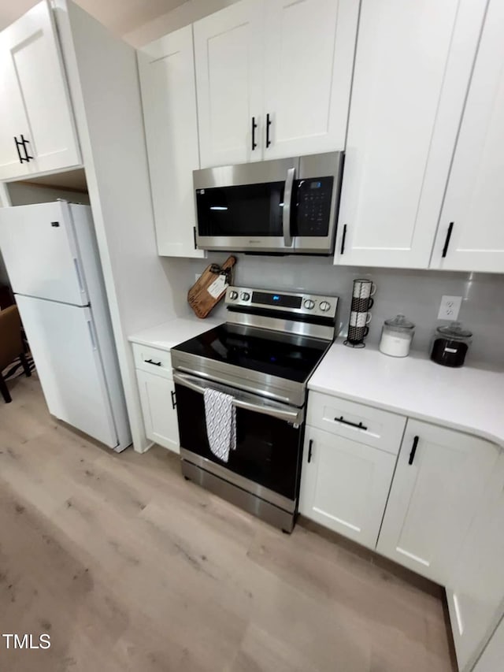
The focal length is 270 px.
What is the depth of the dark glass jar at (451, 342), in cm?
125.9
